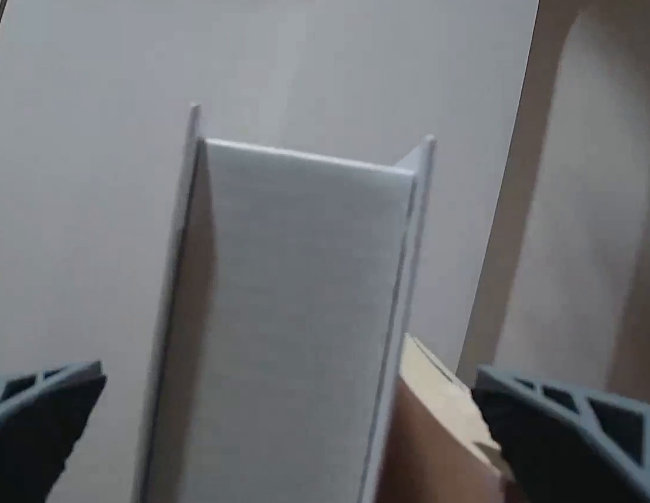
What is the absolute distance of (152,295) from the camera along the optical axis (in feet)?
4.552

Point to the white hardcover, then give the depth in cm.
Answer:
[277,359], 9.6 cm

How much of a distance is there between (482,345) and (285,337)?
1436mm

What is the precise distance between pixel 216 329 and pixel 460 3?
51.83 inches

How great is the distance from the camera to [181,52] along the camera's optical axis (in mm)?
1369

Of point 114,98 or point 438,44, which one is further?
point 114,98

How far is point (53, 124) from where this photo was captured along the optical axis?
4.449 feet

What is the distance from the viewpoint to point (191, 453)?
0.094 meters

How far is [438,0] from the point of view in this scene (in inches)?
48.61

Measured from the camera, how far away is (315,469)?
96 mm

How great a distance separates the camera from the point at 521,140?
145.0 cm

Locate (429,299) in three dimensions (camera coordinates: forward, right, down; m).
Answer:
(1.254, 0.226, 0.107)

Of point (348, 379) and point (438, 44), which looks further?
point (438, 44)

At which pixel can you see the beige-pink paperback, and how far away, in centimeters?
[447, 442], 13.4 centimeters

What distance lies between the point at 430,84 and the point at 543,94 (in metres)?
0.395

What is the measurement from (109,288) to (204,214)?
1.388 meters

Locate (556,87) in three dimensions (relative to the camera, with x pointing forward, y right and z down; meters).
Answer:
(1.453, 0.604, -0.418)

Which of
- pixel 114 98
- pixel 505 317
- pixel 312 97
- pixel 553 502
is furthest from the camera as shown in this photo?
pixel 505 317

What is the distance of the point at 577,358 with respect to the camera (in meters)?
1.478
